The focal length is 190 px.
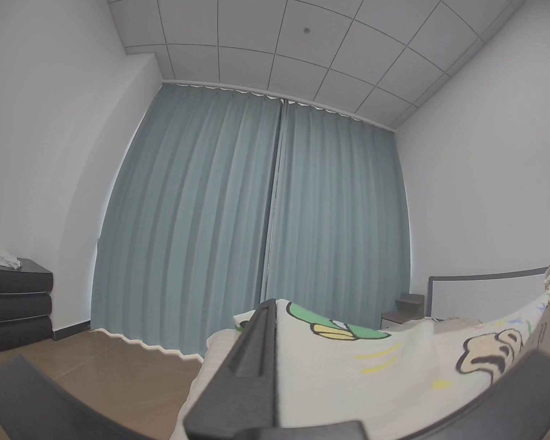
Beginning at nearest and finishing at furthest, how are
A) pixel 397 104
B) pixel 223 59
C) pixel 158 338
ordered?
pixel 158 338 < pixel 223 59 < pixel 397 104

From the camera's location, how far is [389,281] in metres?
1.845

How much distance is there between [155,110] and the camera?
1.740 m

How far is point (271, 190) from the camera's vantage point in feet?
5.859

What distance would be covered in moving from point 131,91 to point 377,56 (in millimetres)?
2535

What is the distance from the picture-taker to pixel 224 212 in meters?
1.678

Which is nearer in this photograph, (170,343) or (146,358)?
(146,358)

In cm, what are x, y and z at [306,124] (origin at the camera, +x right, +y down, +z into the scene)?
(38.2, -115.1, 205.3)

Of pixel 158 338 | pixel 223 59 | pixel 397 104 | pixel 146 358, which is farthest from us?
pixel 397 104

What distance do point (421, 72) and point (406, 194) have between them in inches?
58.84

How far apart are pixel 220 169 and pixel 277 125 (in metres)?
0.843

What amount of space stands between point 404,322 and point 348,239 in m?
1.015

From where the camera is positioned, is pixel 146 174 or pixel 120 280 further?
pixel 146 174

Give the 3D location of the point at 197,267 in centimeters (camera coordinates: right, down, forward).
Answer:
(-68.1, 42.5, 155.2)

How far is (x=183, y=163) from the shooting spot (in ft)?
5.558

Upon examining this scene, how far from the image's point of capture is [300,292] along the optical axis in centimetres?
164.4

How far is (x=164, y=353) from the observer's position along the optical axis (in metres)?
1.295

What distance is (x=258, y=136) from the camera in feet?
6.211

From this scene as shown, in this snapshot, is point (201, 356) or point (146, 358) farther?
point (201, 356)

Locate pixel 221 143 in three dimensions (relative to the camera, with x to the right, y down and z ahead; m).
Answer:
(-0.566, -0.790, 1.802)

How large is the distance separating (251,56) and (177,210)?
177.4 cm

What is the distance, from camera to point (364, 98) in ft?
6.213

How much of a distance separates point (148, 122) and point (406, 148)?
3.279 metres
